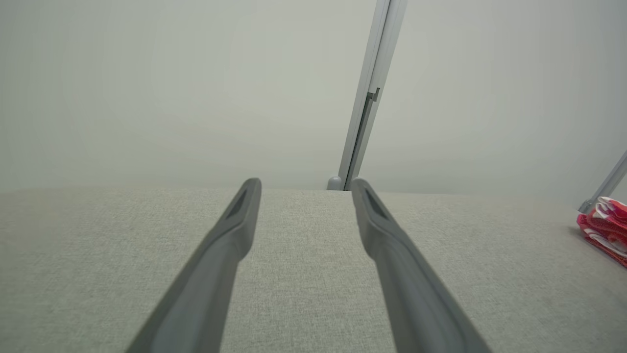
How far is the spot at <379, 223> from the spot at <128, 263>?
(a) 14.4 cm
(b) 45.8 cm
(c) 25.6 cm
(d) 81.9 cm
c
Compared to the spot at <128, 263>, how much farther from the lens is the spot at <100, 230>?
(a) 5.5 cm
(b) 3.7 cm
(c) 8.2 cm
b
what is distance of the spot at <74, 290> to the camera
(a) 19.1 cm
(b) 4.5 cm
(c) 9.3 cm
a
Give me the range from the camera to the spot at <272, 94>.
(a) 58.4 cm
(b) 88.1 cm
a
Which one is closer to the lens, the spot at <273, 328> or the spot at <379, 223>, in this image?
(a) the spot at <273, 328>
(b) the spot at <379, 223>
b
How far is the spot at <273, 328> from the spot at <100, 230>?
(a) 5.3 cm
(b) 22.6 cm
(c) 11.0 cm
b
Please compute the straight-line distance between the spot at <272, 94> and the spot at <412, 256>.
(a) 56.8 cm
(b) 34.2 cm
a
At what distance from the camera does the spot at <412, 256> appear?
(a) 4.6 cm
(b) 3.1 cm
(c) 2.1 cm
(d) 6.9 cm
d
